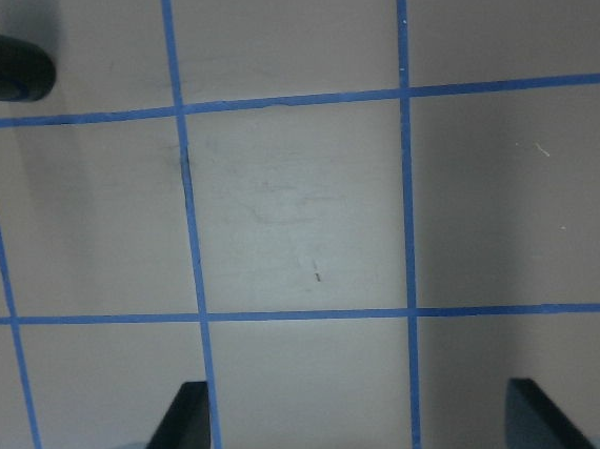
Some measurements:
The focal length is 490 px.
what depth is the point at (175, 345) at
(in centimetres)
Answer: 58.6 cm.
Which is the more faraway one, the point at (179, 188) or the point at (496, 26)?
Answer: The point at (179, 188).
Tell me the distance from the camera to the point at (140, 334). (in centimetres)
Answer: 59.0 cm.
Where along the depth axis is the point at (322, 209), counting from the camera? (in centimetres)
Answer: 52.9 cm.
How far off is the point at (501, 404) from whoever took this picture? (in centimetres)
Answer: 54.5 cm.
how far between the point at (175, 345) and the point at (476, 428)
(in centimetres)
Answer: 36.3 cm.
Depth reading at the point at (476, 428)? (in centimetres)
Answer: 55.5 cm.
